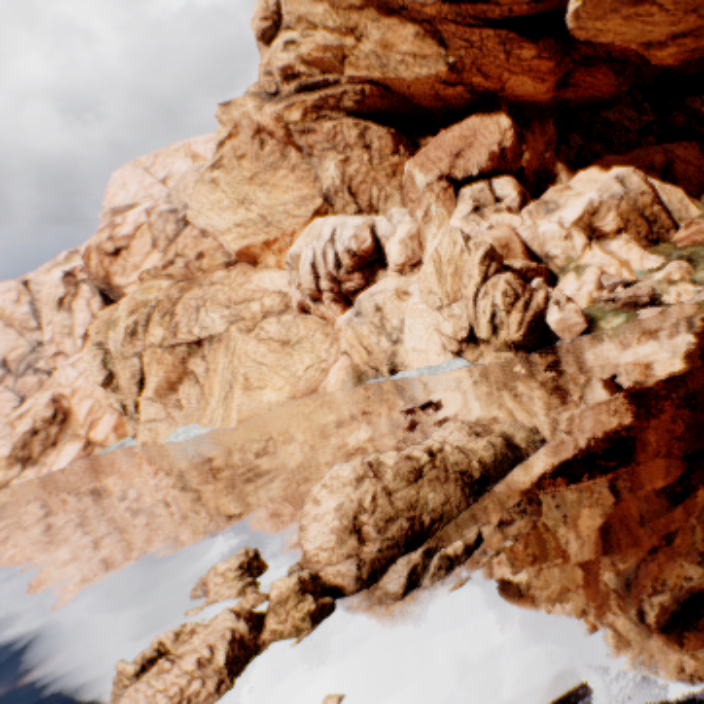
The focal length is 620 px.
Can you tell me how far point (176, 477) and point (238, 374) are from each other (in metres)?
16.6

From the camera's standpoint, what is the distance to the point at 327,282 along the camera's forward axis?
53.9 meters

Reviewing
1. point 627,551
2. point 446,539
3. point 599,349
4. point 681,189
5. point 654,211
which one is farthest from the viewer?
point 681,189

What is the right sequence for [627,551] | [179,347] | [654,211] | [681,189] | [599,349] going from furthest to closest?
[179,347] > [681,189] > [654,211] > [599,349] > [627,551]

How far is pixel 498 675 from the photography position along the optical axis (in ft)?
34.4

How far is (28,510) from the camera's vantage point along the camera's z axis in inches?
1977

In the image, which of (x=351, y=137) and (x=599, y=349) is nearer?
(x=599, y=349)

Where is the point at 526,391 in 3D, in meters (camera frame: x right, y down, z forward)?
(7.99, 1.84, 27.69)

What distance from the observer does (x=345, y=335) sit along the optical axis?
49.1 metres

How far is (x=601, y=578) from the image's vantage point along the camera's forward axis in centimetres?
1189

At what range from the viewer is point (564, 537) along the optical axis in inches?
551

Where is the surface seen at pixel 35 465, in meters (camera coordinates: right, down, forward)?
(-34.62, 12.71, 73.09)

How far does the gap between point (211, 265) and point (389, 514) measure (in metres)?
60.5

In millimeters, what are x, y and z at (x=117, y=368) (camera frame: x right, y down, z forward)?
(-23311, 1751, 65809)

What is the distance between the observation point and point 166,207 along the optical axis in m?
83.1

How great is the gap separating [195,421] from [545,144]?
39.0 metres

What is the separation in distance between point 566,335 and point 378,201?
2796 centimetres

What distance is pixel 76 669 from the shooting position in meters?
18.0

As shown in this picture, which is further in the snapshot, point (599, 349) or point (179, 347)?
point (179, 347)

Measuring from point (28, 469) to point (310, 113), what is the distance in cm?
4982

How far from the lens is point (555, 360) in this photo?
3129 centimetres

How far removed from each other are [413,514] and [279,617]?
437cm

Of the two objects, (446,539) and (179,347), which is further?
(179,347)
